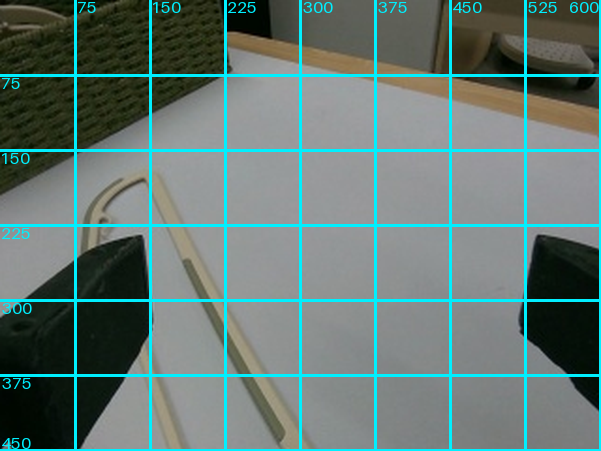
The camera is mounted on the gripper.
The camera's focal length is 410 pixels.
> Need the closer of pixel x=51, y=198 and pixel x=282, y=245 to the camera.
pixel x=282, y=245
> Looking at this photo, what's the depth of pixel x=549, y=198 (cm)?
32.0 cm
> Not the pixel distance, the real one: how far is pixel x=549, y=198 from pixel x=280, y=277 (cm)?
22.0 cm
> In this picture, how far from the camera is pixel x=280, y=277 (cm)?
28.6 cm
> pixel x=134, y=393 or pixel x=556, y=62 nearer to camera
pixel x=134, y=393
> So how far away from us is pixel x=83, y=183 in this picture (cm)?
38.9 cm
